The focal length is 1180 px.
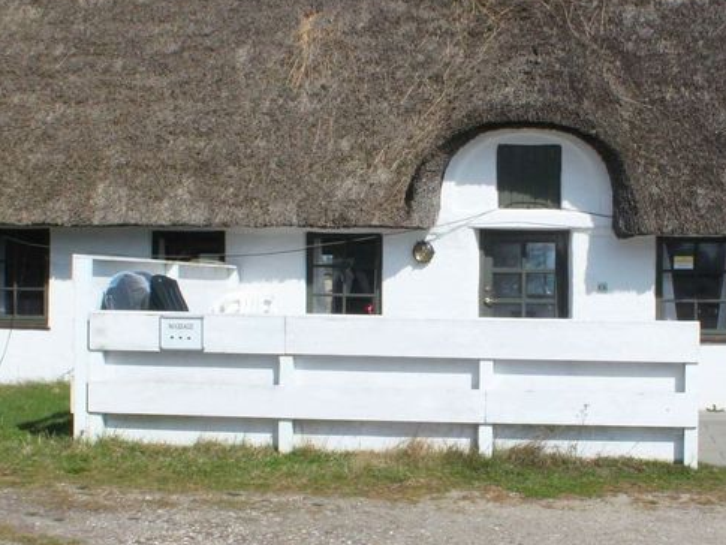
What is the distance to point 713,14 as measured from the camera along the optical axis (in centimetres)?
1352

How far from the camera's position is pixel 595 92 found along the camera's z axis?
12442 millimetres

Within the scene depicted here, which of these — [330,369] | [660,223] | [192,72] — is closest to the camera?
[330,369]

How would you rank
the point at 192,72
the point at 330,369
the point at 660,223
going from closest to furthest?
the point at 330,369 < the point at 660,223 < the point at 192,72

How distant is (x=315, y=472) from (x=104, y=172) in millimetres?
5744

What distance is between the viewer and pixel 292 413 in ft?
30.5

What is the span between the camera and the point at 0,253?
14.3 m

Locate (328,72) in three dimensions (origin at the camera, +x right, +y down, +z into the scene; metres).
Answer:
(-0.40, -2.31, 13.65)

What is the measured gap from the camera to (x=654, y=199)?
11.9 meters

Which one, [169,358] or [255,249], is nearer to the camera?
[169,358]

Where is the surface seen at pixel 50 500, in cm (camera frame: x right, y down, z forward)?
(-208, 152, 815)

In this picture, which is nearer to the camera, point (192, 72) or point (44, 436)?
point (44, 436)

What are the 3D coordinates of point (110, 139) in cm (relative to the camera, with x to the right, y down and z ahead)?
(-286, -151, 1360)

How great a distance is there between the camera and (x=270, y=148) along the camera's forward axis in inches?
516

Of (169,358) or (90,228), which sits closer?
(169,358)

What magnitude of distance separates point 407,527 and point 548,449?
77.2 inches

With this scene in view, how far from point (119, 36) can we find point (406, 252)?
4.77 m

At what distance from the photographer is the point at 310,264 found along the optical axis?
13453mm

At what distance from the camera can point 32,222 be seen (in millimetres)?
13124

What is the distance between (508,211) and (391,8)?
316 centimetres

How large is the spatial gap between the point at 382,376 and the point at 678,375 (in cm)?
226

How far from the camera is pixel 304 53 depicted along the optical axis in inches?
548

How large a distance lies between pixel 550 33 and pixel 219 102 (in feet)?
12.7
